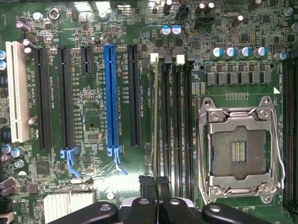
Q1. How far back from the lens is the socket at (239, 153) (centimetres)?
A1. 22.2cm

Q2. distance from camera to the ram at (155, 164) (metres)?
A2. 0.217m

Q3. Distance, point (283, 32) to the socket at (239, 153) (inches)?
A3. 4.8in

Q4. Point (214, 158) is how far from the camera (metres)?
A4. 0.221m

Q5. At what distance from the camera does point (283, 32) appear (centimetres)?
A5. 22.1cm

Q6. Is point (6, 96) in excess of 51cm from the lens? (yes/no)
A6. no

